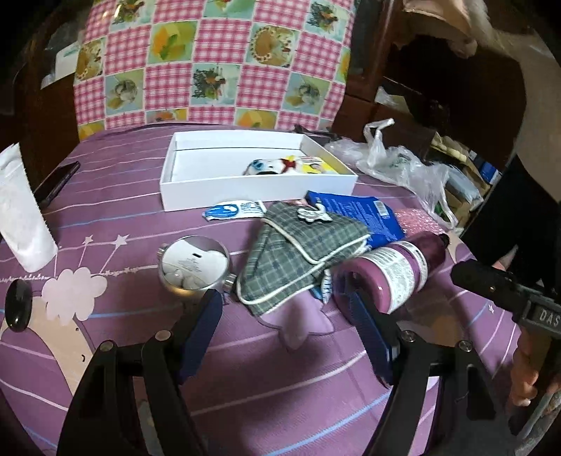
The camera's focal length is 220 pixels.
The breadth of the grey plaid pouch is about 76 mm.
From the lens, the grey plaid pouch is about 160 mm away.
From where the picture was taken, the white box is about 324 mm away.
